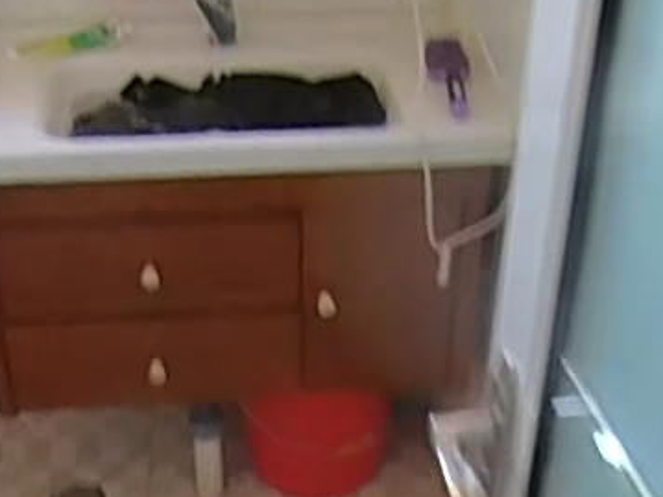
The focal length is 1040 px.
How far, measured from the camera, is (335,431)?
1740 mm

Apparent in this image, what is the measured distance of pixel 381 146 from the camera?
4.827 ft

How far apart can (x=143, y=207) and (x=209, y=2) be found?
0.359 m

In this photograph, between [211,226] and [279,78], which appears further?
[279,78]

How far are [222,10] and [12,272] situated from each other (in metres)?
0.517

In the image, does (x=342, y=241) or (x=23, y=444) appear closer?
(x=342, y=241)

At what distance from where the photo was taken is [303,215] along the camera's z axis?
151.0 centimetres

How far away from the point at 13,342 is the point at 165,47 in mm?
522

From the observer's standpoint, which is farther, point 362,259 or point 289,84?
point 289,84

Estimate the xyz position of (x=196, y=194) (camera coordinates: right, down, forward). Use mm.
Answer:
(-195, -77, 1500)

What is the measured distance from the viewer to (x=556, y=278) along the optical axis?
66.8 centimetres

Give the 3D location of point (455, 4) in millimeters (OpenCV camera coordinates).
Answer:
(209, -411, 1747)

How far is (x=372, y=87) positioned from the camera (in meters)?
1.672

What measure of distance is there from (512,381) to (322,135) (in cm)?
79.3

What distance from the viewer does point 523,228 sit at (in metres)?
0.698

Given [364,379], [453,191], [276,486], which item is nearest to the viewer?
[453,191]

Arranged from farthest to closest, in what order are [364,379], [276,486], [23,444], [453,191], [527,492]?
1. [23,444]
2. [276,486]
3. [364,379]
4. [453,191]
5. [527,492]

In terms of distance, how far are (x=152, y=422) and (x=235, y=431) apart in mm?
224

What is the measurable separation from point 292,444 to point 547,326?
1.130m

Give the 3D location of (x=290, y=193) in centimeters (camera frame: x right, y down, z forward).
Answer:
(-5.9, -8.0, 149.6)

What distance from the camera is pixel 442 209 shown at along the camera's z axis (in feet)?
4.840

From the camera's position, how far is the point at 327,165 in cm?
148.1

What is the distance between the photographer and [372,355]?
5.307 ft
